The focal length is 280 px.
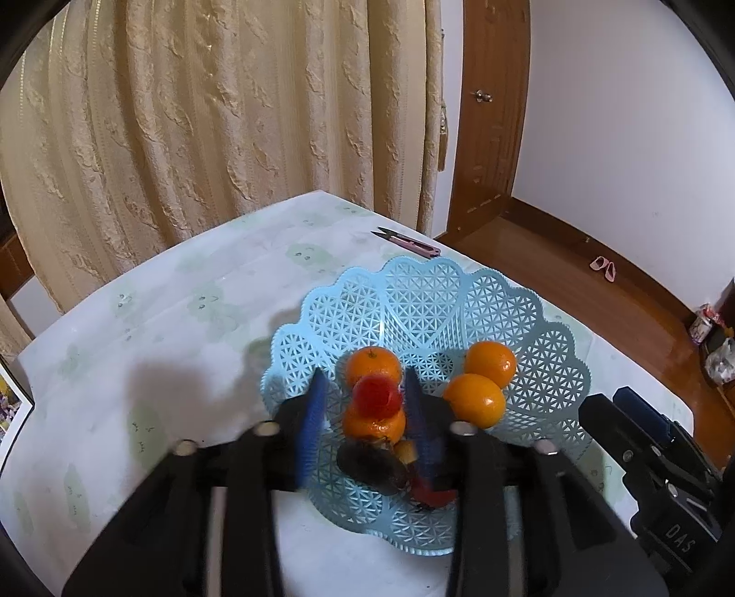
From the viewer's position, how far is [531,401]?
17.3cm

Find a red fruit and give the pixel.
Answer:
[431, 496]

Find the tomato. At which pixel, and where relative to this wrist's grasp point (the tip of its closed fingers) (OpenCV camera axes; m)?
(376,397), offset (0.007, 0.014, 0.010)

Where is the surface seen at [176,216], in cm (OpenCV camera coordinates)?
(-36.8, -17.0, 44.6)

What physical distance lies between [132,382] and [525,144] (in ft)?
8.297

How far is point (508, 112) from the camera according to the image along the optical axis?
1398mm

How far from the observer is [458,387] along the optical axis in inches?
6.68

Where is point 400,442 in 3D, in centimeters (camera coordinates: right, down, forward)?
(2.2, 8.5, 15.6)

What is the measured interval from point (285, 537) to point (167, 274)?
348 millimetres

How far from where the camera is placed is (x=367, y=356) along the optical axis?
0.629ft

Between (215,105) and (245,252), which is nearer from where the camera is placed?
(245,252)

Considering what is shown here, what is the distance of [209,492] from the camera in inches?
2.38

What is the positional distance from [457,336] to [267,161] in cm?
65.0

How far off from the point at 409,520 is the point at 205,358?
0.707ft

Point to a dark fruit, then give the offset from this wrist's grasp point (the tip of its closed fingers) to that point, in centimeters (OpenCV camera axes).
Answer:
(368,463), offset (0.2, 4.3, -1.0)

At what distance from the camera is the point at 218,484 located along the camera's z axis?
64mm

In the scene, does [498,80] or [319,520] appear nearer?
[319,520]

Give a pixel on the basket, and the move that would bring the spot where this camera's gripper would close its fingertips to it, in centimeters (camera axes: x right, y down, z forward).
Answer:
(426, 294), offset (5.5, -4.2, 11.2)

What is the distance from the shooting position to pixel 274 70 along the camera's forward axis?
481 millimetres

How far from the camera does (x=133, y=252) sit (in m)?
0.425

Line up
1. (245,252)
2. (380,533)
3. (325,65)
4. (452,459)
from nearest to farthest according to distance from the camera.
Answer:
(452,459) < (380,533) < (245,252) < (325,65)

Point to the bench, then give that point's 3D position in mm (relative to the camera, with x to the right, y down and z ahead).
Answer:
[138,368], at (-230, 67, 214)
